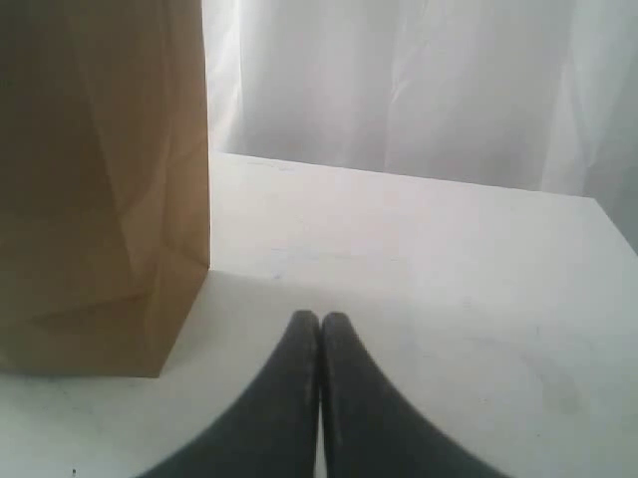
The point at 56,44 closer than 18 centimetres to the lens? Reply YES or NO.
NO
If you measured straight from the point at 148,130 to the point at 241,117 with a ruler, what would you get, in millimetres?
561
